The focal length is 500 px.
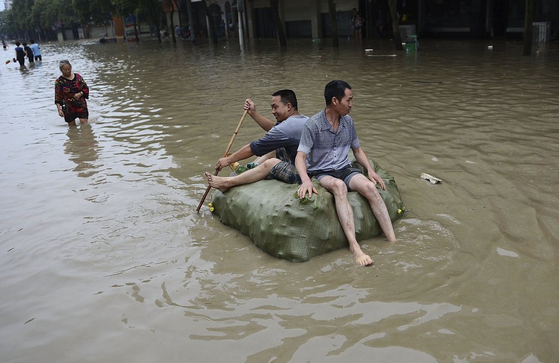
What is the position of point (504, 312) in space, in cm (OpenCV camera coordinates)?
(147, 85, 321)

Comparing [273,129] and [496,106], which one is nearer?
[273,129]

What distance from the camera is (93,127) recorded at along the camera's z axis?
32.8ft

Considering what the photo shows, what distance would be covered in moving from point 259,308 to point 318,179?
139cm

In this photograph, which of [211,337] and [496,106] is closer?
[211,337]

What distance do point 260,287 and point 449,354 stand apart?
1.47 meters

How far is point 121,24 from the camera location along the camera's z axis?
204 ft

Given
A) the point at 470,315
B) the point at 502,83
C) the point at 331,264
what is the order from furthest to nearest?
1. the point at 502,83
2. the point at 331,264
3. the point at 470,315

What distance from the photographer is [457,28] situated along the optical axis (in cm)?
2415

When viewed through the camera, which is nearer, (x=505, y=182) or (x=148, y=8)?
(x=505, y=182)

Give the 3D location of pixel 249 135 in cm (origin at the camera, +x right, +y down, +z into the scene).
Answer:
(-49, -76, 830)

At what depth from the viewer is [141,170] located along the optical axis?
6.91 m

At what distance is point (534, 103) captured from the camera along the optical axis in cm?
865

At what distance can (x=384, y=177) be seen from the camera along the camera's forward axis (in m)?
4.93

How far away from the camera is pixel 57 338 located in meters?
3.41

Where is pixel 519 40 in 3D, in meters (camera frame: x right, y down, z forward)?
(9.98, -5.87, 20.65)

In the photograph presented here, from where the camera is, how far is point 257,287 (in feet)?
12.4

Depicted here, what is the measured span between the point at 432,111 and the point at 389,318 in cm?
626

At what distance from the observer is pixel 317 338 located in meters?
3.12

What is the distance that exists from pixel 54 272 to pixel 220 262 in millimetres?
1433

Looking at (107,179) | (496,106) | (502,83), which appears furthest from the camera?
(502,83)

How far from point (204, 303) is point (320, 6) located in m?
30.5

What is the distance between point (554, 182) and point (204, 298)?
12.6 feet
